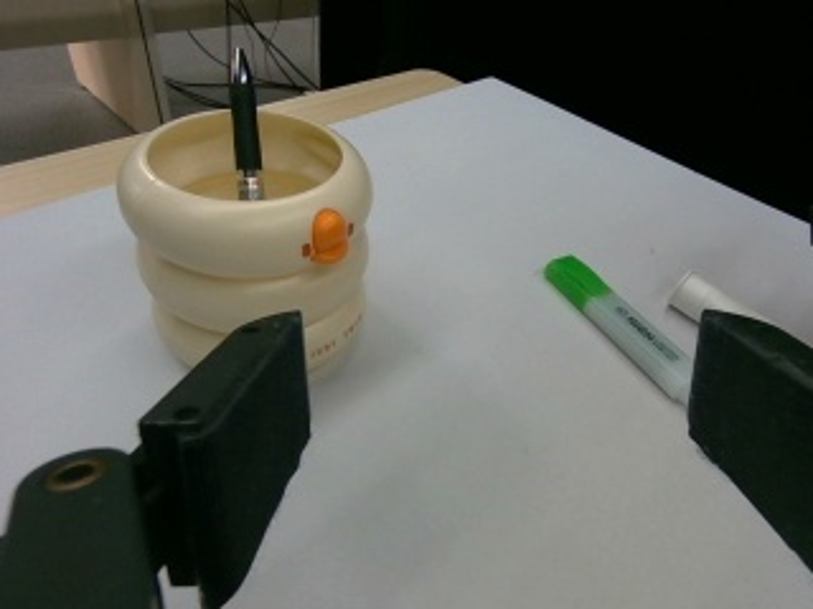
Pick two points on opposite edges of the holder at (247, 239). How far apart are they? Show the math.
Actual size ≈ 9.2 cm
Opposite edges: (136, 233), (367, 250)
Size in pixels = sqrt((367 - 136)^2 + (250 - 233)^2) = 232 px
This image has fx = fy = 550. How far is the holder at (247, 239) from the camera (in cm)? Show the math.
Depth = focal length * actual size / size in pixels = 550 * 9.2 / 232 = 21.8 cm
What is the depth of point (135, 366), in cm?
26.1
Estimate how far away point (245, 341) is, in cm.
8.7
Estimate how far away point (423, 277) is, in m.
0.343
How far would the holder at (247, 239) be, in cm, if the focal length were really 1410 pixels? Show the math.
Depth = focal length * actual size / size in pixels = 1410 * 9.2 / 232 = 55.9 cm
